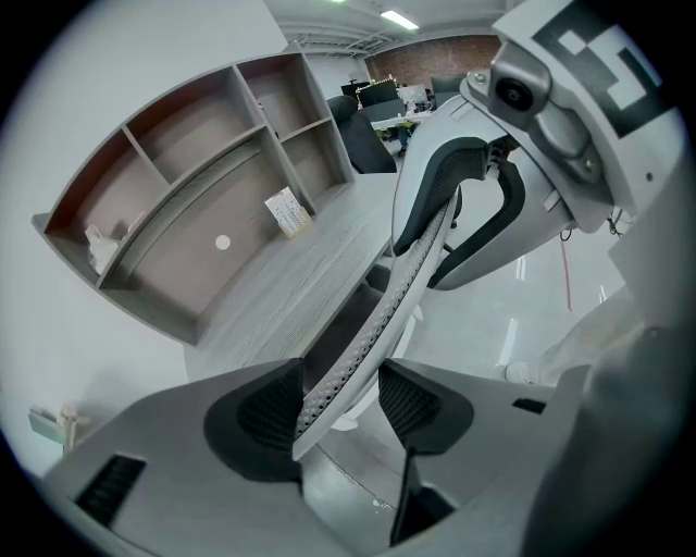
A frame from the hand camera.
In camera coordinates, the spot at (287, 257) has a depth of 480 mm.
Measured from the camera, the spot at (275, 245) is 553 mm away.
Relative to the camera, the spot at (472, 183) sits at a depth of 1466 mm.
The distance between the lens and the spot at (421, 274) is 107 mm.
A straight line from the spot at (472, 183) to the spot at (287, 350) would be 2331 mm long.
In this image, the depth of the spot at (380, 317) is roughly 101 mm.
